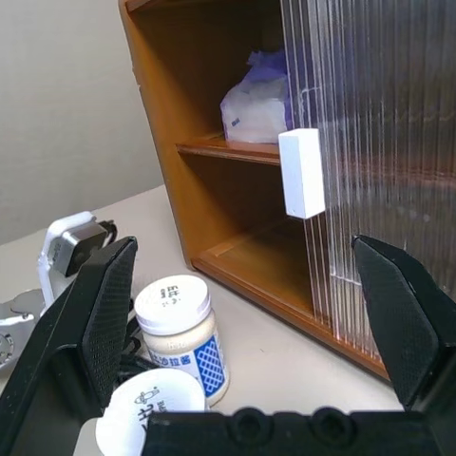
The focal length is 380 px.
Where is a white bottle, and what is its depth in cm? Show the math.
Position in the image: (176, 315)
Edges: (149, 351), (216, 334)
Apparent size = √((216 − 149)² + (351 − 334)²) = 69 px
Physical size ≈ 5.0 cm
Depth = focal length × physical size ÷ apparent size = 380 × 5.0 ÷ 69 = 27.5 cm
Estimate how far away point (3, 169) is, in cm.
91.1
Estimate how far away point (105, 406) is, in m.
0.078
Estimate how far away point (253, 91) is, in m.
0.331
